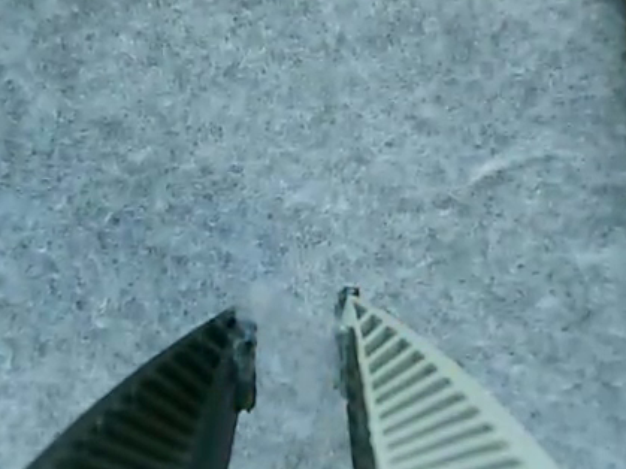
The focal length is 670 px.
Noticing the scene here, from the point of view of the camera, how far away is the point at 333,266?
0.148 meters

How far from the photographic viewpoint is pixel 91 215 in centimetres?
15.1

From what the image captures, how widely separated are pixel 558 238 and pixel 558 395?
0.033m

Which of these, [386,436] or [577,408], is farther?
[577,408]

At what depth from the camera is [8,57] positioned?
0.495 ft

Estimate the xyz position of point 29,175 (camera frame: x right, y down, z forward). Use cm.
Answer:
(-6.5, -1.3, 15.2)

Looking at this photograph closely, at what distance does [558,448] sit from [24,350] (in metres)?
0.120

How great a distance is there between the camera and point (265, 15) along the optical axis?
146mm

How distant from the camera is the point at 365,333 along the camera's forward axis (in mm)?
119

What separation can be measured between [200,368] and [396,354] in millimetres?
33

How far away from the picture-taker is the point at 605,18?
142 mm

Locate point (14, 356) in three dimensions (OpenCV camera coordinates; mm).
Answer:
(-69, 28, 154)

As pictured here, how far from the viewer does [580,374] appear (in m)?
0.146

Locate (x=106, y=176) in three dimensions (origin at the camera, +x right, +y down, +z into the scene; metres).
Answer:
(-0.046, -0.013, 0.150)

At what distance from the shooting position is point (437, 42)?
0.144 metres

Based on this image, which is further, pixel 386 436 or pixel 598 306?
pixel 598 306

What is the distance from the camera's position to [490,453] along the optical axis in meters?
0.088

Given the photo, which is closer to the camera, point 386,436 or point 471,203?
point 386,436

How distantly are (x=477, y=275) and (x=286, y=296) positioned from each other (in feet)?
0.136

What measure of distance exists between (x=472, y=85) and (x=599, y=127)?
2.8 centimetres
